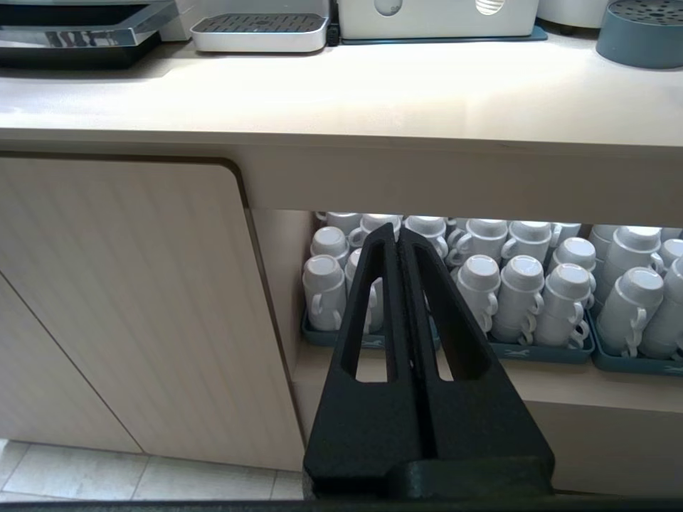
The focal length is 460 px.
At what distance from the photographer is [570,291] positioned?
29.18 inches

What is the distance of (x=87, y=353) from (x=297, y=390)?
1.224ft

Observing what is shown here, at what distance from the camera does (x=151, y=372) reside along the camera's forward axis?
83.7cm

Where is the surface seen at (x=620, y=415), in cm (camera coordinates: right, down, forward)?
(47.7, 27.4, 77.1)

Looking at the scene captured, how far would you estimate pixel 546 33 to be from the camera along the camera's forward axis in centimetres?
66.1

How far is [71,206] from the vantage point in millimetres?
581

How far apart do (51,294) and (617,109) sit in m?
0.802

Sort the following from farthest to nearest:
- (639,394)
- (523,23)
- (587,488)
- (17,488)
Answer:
(17,488) > (587,488) > (639,394) > (523,23)

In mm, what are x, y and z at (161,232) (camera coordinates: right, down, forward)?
(-225, -30, 589)

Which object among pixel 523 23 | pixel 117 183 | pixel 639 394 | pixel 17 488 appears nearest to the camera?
pixel 117 183

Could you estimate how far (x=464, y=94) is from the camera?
0.526 meters

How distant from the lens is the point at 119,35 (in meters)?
0.579

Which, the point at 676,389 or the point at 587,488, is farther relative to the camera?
the point at 587,488

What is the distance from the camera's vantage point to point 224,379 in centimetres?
81.7

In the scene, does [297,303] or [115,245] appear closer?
[115,245]

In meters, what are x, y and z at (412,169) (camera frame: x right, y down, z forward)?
(0.075, -0.091, 0.486)

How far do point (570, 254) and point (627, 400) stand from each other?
10.48 inches

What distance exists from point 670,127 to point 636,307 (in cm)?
38.1

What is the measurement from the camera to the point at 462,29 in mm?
653

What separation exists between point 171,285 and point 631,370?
77.8 cm

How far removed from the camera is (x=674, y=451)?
0.825 meters

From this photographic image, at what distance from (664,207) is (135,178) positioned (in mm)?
580

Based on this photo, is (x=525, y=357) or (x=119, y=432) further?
(x=119, y=432)
